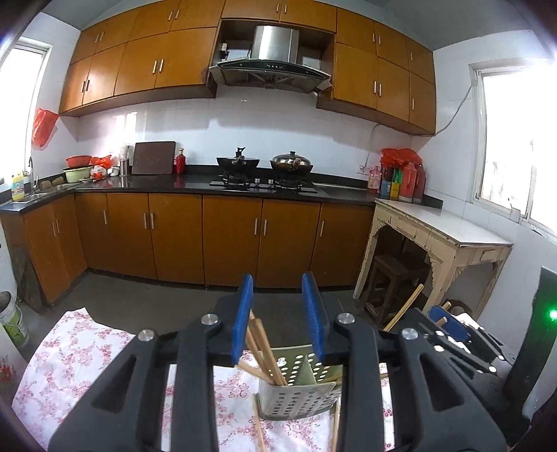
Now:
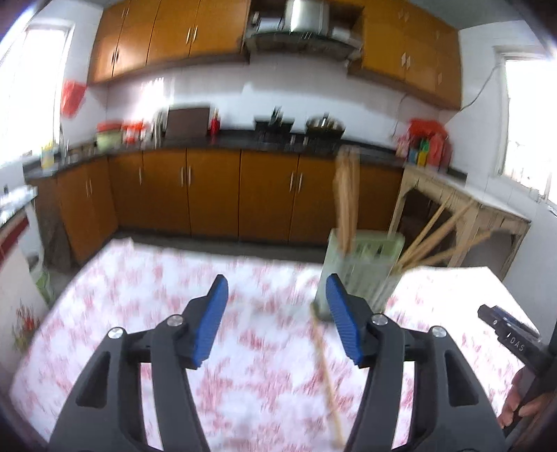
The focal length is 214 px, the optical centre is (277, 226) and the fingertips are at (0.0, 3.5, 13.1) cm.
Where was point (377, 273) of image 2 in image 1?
[315, 391]
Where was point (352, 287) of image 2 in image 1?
[284, 409]
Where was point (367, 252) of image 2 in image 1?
[304, 371]
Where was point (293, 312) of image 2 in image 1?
[235, 407]
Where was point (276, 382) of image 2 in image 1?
out of view
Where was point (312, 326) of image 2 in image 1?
[254, 423]
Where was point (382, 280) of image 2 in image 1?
[322, 396]
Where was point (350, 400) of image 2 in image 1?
out of view
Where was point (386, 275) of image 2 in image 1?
[327, 393]
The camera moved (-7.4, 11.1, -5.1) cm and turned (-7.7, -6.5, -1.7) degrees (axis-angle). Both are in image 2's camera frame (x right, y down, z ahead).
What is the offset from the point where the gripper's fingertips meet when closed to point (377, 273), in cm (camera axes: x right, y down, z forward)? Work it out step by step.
Same point in image 1: (315, 391)
Lens distortion: too large to triangulate
Depth ~ 27.0 cm
Right of the camera ~ 13.9 cm
Down from the camera ~ 6.5 cm
Offset = (right, down, depth) - fingertips = (13.9, 6.5, 27.0) - (0.0, 3.5, 13.1) = (13.9, 3.0, 13.9) cm
Would the fingertips close on that exact spot? no
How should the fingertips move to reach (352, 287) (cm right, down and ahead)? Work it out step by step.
Same point in image 1: (284, 409)
Lens distortion: too large to triangulate
Depth ~ 28.4 cm
Right of the camera ~ 10.6 cm
Down from the camera ~ 8.6 cm
Offset = (right, down, depth) - fingertips = (10.6, 8.6, 28.4) - (0.0, 3.5, 13.1) = (10.6, 5.1, 15.3) cm
Would the fingertips close on that exact spot? no
